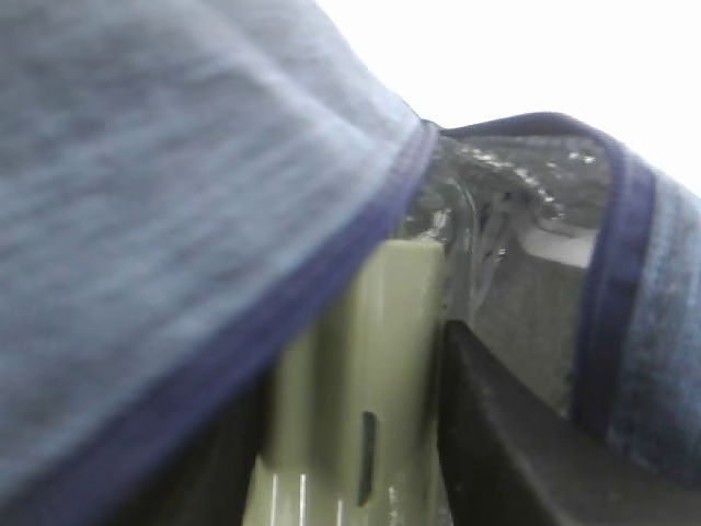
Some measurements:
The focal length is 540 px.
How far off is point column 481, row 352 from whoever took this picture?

10.0 centimetres

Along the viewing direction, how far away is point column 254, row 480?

10.1 centimetres

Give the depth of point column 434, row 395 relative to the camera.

10.7 centimetres

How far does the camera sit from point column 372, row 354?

8.9 centimetres

